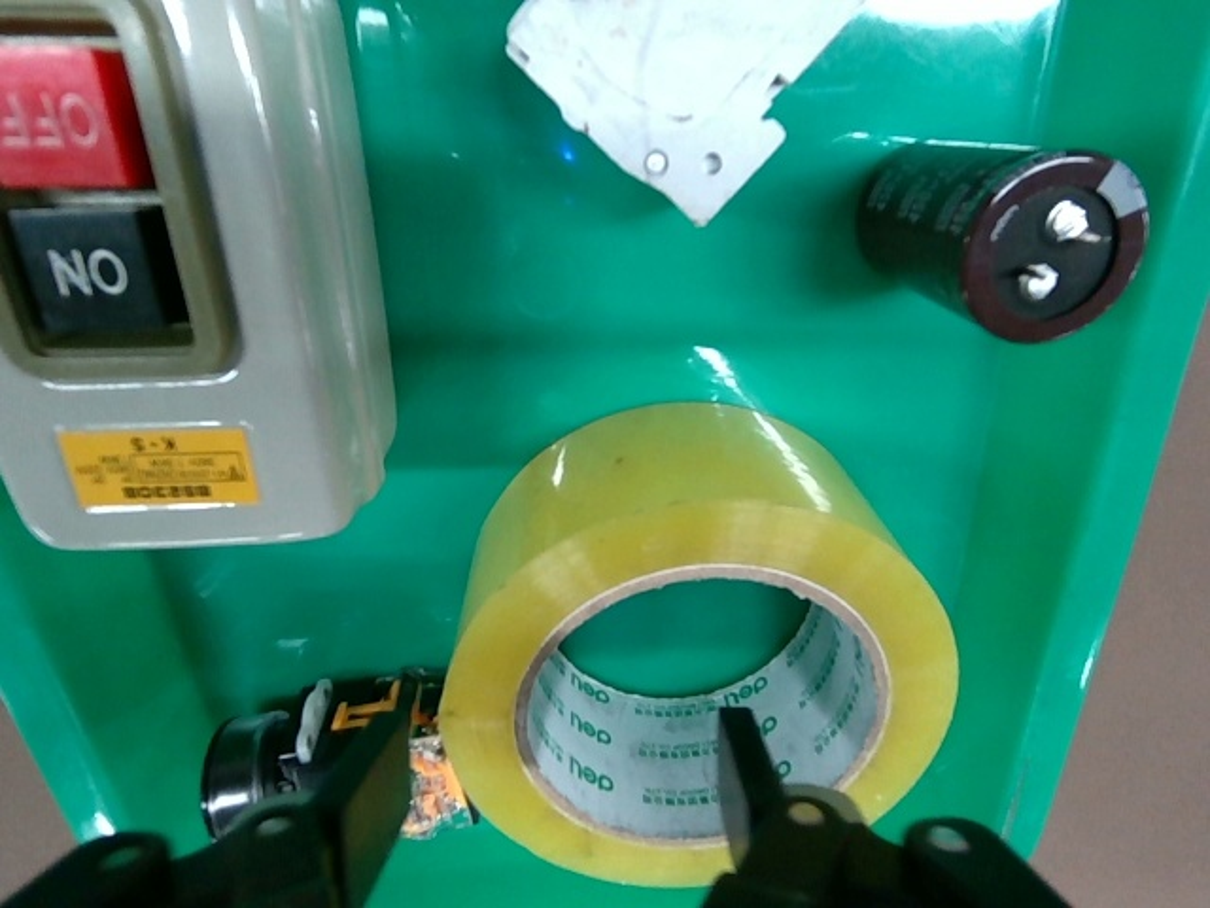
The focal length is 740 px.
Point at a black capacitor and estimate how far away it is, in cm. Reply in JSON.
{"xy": [1023, 237], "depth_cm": 11.4}
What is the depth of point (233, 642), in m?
0.20
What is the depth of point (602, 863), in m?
0.18
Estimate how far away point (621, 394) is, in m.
0.17
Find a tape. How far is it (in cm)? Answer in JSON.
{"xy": [674, 492], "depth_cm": 13.7}
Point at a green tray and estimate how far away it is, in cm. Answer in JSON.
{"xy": [556, 297], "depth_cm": 16.3}
